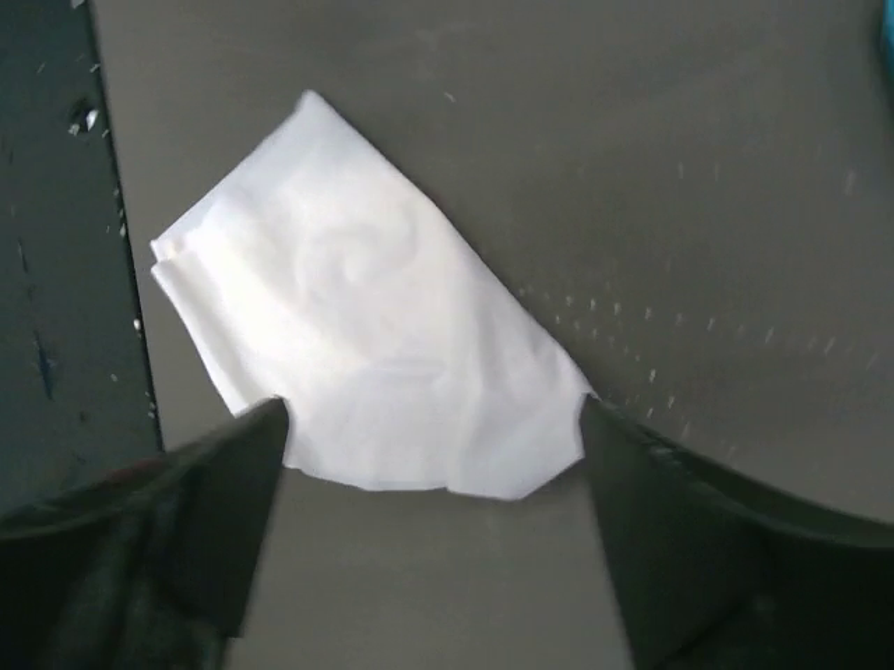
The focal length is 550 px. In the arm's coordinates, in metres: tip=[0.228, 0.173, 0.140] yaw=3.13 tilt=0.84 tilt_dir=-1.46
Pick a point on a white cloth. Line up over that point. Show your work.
White cloth: pixel (324, 289)
Where the gripper would land: (473, 367)
Error right in the picture ≈ -0.079 m
Error up in the picture ≈ 0.040 m
Picture right, in the arm's axes = (cos(yaw), sin(yaw)) = (cos(3.13), sin(3.13)) = (-1.000, 0.012)
Picture up, in the arm's axes = (-sin(yaw), cos(yaw)) = (-0.012, -1.000)
Move = error right · picture right + error up · picture up = -0.079 · (-1.000, 0.012) + 0.040 · (-0.012, -1.000) = (0.079, -0.041) m
New position = tip + move = (0.228, 0.173) + (0.079, -0.041) = (0.307, 0.132) m
Distance to move = √(0.079² + (-0.041)²) = 0.089 m
Lined up to begin with (within 0.02 m)? 0.089 ≥ 0.02, so no
